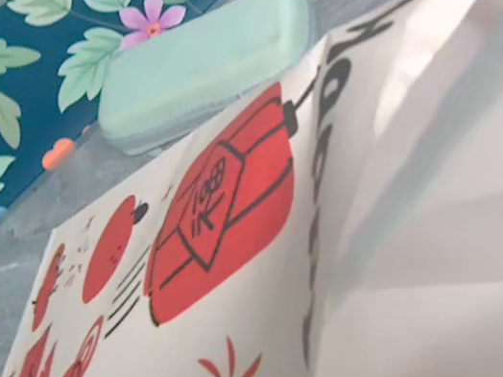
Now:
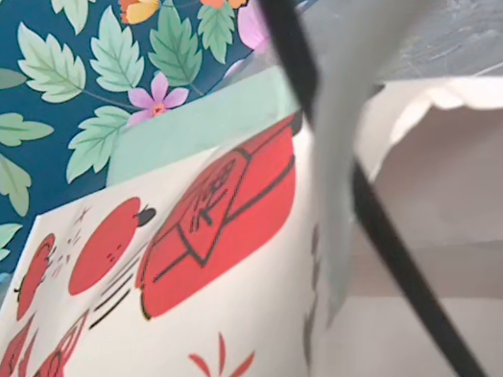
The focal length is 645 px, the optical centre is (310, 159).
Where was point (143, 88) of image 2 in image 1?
[136, 7]
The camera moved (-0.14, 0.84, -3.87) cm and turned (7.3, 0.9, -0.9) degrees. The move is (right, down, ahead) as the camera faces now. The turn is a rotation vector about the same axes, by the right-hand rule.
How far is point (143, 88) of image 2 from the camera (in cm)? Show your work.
Same point in image 1: (136, 7)
Lens distortion: small, but non-square pixels can throw off triangulation
Estimated depth ~ 58.9 cm
